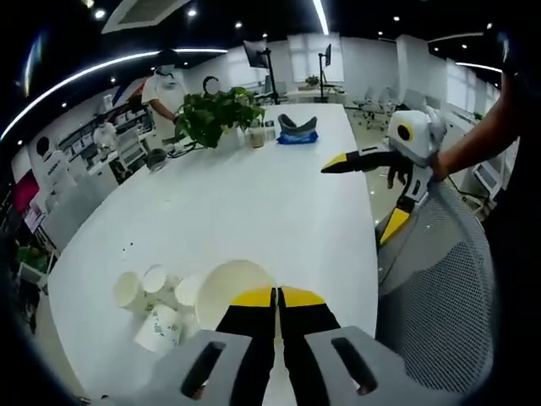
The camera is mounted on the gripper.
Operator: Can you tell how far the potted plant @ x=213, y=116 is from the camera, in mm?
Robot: 597
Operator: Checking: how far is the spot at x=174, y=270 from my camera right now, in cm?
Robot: 31.7
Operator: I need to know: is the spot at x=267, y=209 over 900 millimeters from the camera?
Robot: No.
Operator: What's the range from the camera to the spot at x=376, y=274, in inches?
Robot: 10.2
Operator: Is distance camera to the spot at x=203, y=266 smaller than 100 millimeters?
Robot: No.
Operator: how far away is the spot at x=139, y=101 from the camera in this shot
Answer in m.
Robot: 2.469
